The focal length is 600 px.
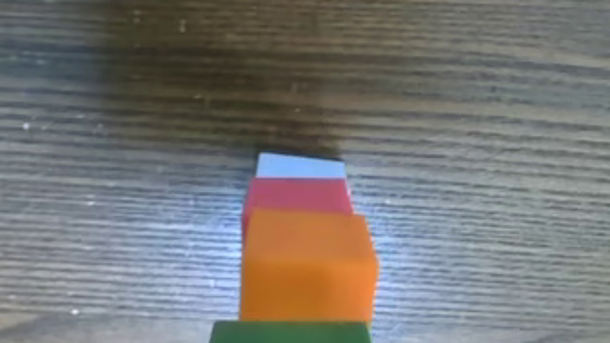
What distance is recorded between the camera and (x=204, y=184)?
18.6 cm

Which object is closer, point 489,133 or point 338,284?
point 338,284

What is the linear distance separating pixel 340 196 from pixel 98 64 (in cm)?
8.2

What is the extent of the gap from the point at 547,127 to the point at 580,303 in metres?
0.06

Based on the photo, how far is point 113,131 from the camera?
0.592 ft

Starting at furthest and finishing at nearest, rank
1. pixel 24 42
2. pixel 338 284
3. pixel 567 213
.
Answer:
pixel 567 213 → pixel 24 42 → pixel 338 284

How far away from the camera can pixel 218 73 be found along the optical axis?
17.6 cm

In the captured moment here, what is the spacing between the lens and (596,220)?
7.60 inches

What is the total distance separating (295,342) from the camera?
0.09 metres

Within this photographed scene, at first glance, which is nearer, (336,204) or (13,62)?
(336,204)

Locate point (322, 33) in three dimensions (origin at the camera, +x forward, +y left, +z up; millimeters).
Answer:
(174, -5, 39)

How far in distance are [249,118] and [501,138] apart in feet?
0.25

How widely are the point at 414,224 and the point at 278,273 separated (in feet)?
0.29

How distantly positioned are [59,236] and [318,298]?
112 mm

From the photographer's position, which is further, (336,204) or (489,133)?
(489,133)

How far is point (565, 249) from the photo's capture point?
0.20 metres

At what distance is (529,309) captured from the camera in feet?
0.66

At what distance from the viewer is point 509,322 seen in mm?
204

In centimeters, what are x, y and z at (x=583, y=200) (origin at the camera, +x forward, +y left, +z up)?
(19.1, -8.8, -1.0)

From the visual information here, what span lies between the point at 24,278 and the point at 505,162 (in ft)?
0.53

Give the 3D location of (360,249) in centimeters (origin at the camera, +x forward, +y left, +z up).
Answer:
(11.9, -1.1, -1.6)

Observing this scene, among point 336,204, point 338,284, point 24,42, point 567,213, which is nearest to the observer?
point 338,284

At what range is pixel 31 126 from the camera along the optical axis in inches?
7.05
